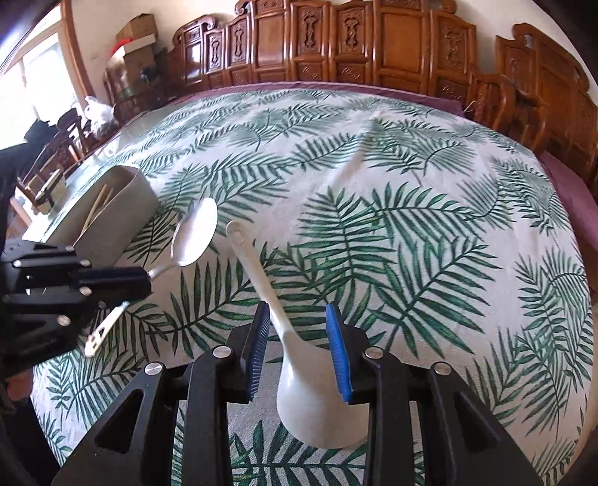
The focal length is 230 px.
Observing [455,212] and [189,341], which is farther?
[455,212]

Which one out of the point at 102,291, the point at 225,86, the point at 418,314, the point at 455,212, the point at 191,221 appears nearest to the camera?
the point at 102,291

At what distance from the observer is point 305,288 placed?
0.156m

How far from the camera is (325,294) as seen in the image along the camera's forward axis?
5.94 inches

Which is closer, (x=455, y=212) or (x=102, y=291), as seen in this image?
(x=102, y=291)

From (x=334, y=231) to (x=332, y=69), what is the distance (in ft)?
3.695

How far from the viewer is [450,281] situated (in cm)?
14.2

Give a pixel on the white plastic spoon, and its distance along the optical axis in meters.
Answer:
(317, 403), 0.107 meters

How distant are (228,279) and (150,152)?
1.276 ft

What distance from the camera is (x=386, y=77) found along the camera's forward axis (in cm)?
77.0

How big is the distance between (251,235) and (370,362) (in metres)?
0.144

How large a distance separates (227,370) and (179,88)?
2.089 metres

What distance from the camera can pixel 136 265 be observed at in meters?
0.188

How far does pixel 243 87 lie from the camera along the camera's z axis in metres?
1.041

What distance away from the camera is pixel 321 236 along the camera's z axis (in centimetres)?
18.0

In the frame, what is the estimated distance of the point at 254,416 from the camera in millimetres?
108

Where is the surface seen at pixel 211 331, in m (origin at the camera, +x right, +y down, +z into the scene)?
(-0.059, 0.054, 0.143)

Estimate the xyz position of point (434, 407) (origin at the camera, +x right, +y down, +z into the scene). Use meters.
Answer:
(0.043, 0.049, 0.051)
